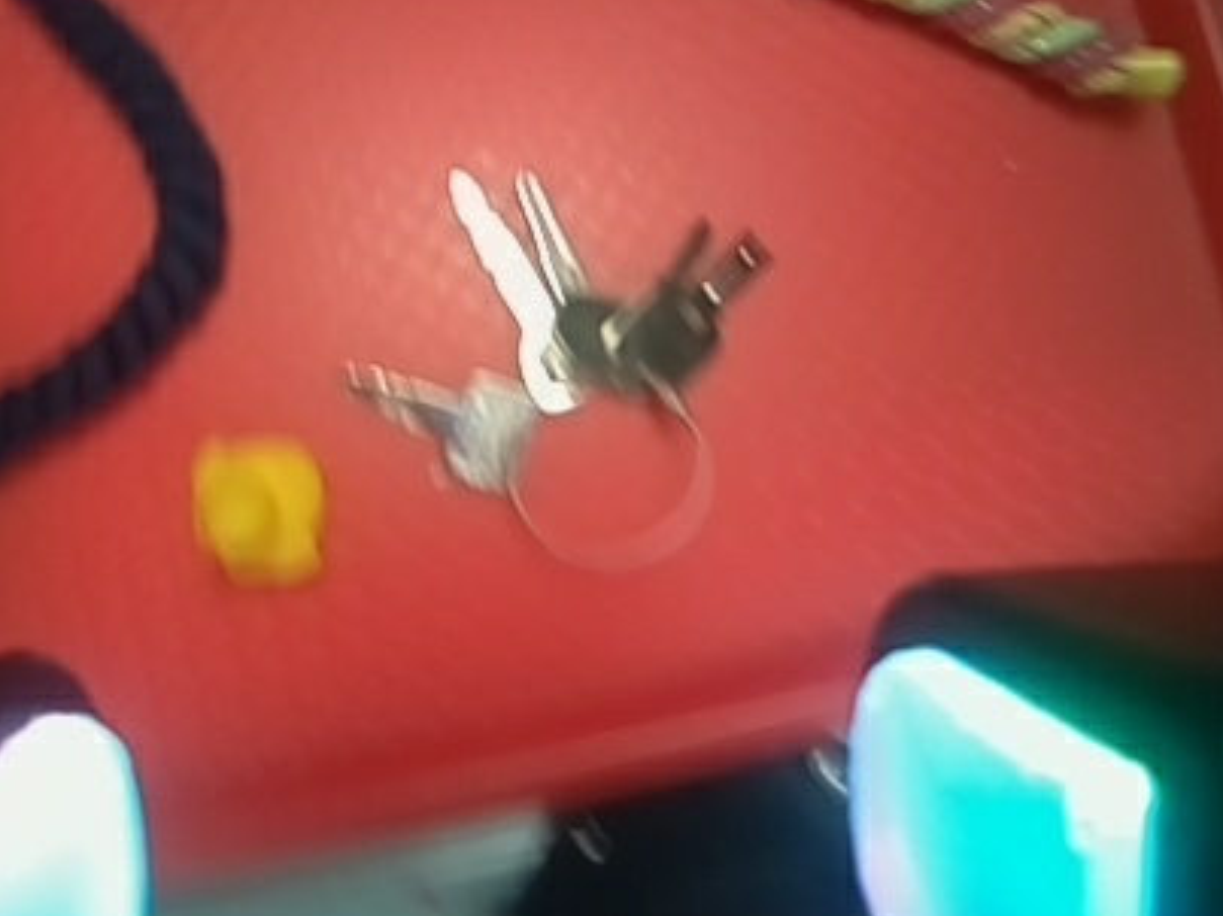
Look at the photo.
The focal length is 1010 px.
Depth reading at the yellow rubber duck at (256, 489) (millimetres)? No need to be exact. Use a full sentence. The camera sees the yellow rubber duck at (256, 489) at a depth of 226 mm.
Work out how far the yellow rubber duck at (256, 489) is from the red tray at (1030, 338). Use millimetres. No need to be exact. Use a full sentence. Measured point to point, the yellow rubber duck at (256, 489) and the red tray at (1030, 338) are 194 mm apart.
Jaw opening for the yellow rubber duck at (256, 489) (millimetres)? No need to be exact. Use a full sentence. To fit around the yellow rubber duck at (256, 489), the fingers should spread 28 mm.
